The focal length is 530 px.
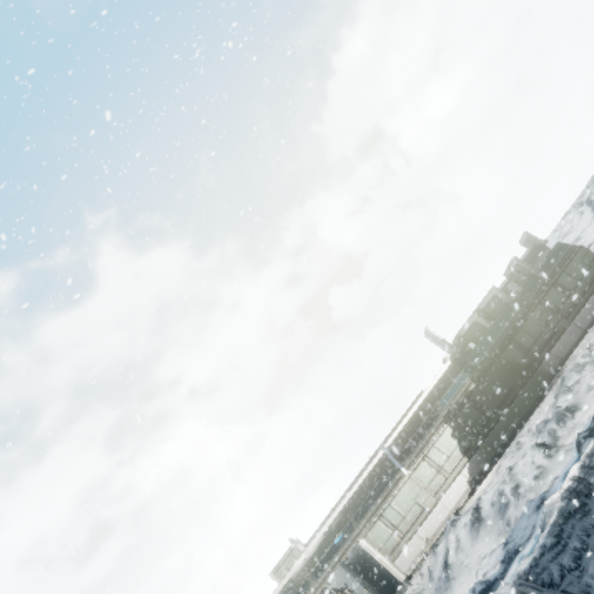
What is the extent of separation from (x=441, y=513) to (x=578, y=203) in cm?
3959

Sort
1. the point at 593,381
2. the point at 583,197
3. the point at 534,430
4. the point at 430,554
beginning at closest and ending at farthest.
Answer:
the point at 593,381 < the point at 534,430 < the point at 430,554 < the point at 583,197

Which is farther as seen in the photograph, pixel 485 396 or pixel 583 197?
pixel 583 197

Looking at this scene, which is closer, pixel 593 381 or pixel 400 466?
pixel 593 381

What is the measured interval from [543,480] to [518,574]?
354 inches

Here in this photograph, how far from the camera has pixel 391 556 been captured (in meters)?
25.2

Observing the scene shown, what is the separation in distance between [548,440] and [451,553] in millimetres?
5993

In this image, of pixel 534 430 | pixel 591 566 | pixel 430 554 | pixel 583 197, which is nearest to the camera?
pixel 591 566

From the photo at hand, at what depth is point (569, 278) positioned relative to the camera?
26144 millimetres

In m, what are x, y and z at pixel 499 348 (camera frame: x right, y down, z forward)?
(10.30, 2.60, 26.48)

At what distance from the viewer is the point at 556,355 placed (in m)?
25.5

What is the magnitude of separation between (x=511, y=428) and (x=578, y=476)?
48.9 feet

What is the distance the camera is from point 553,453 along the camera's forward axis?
1964cm

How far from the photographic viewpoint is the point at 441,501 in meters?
25.3

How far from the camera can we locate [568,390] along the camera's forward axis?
2155 cm

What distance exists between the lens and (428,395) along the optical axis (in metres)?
29.2

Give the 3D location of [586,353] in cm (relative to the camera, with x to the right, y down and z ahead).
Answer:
(1239, 242, 2235)

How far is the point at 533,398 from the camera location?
25314 mm

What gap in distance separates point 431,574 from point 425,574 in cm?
134

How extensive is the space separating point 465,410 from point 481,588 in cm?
1032

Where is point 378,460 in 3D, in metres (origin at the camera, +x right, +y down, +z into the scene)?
(4.61, 8.99, 29.13)

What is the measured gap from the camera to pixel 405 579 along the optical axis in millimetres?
24846

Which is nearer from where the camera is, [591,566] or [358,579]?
[591,566]
